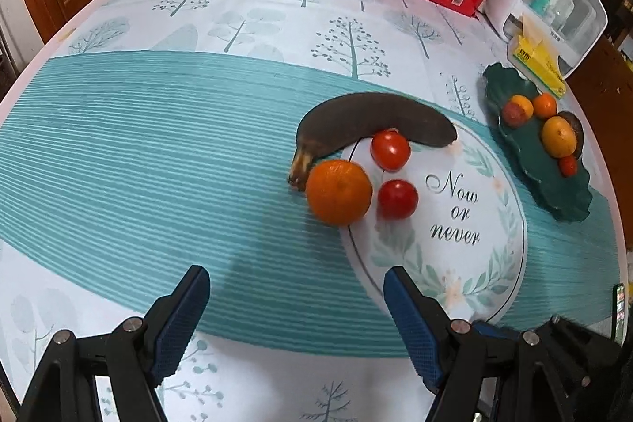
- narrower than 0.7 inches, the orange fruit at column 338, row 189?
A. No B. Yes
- A
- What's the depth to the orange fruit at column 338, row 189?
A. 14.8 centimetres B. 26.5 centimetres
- A
